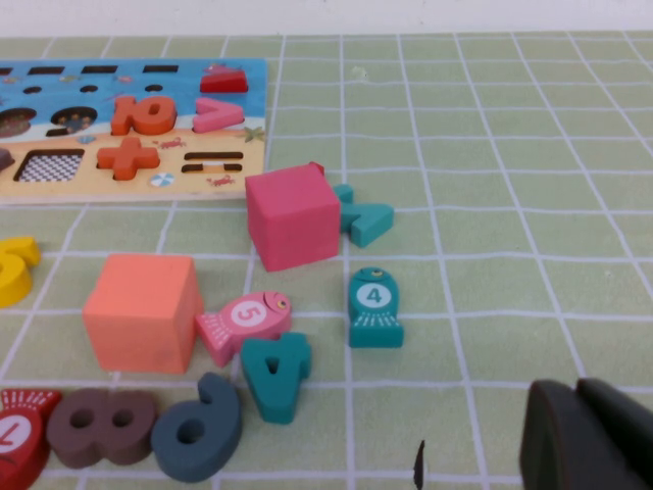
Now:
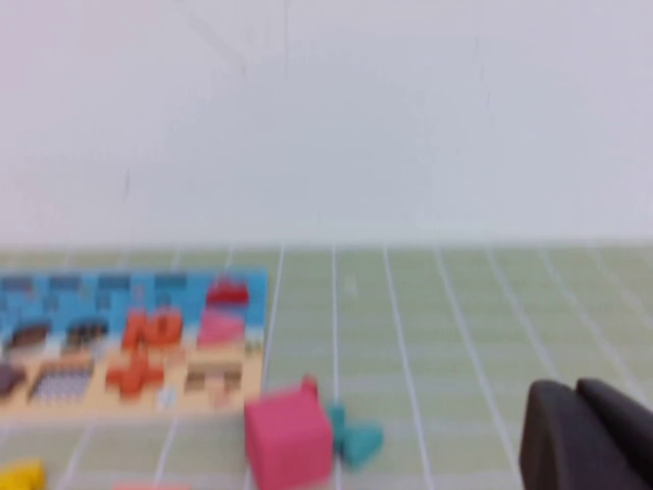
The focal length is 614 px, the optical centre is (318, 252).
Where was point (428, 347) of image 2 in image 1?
[443, 133]
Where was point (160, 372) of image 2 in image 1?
[155, 155]
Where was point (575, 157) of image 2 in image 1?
out of view
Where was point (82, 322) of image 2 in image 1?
[68, 110]
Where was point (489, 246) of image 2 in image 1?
[514, 32]
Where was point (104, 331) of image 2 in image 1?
[92, 118]
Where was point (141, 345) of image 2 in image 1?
[132, 130]
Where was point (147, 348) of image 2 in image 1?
[139, 133]
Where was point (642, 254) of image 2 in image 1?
out of view
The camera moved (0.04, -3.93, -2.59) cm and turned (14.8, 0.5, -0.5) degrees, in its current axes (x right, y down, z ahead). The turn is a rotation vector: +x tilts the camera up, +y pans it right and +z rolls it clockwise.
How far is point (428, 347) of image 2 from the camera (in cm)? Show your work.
In image 1: (443, 133)
Lens distortion: small
Corrected for the turn = (443, 133) rotated by (-14.8, -0.5, 0.5) degrees = (436, 294)
Parallax in y = 294 - 347 = -53 px
Pixels from centre = 294 - 252 = 42 px
Depth = (focal length * move down - pixels from centre * move ahead) / parallax = (614 * (-3.93) - 42 * (-2.59)) / (-53) = (-2413.02 - (-108.78)) / (-53) = -2304.24 / (-53) = 43.5 cm
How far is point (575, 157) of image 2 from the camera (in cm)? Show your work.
In image 1: out of view, so can't triangulate
Depth ~ 58.0 cm
